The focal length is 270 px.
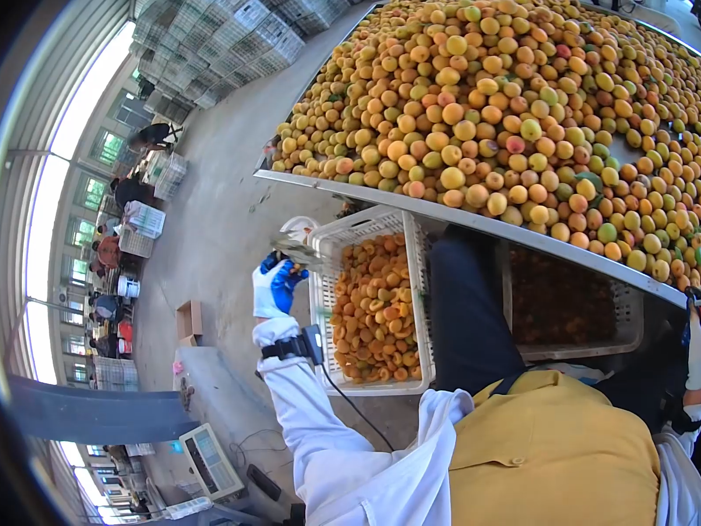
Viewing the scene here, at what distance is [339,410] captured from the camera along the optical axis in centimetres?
97.3

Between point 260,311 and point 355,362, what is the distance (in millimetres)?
500

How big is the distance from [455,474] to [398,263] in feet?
2.25

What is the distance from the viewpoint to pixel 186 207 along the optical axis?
2.25m

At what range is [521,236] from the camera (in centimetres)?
38.4

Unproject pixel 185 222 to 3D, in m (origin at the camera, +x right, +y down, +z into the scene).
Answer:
(-1.608, -0.378, 2.211)

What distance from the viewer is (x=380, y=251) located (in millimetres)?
934

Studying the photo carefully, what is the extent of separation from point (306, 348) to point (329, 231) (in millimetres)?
521

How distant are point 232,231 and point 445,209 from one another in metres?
1.54

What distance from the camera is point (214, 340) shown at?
1552 mm

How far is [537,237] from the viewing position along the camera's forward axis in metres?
0.37

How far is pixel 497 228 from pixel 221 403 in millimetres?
1257

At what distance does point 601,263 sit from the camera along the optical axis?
0.951 ft

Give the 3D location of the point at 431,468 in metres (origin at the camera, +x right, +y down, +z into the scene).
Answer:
(0.068, 0.196, 0.191)

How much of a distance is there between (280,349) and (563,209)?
1.814 feet

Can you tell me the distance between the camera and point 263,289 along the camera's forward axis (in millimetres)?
453

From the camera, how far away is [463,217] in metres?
0.45

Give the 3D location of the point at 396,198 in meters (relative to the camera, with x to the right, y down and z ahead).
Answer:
(0.090, -0.130, 0.526)
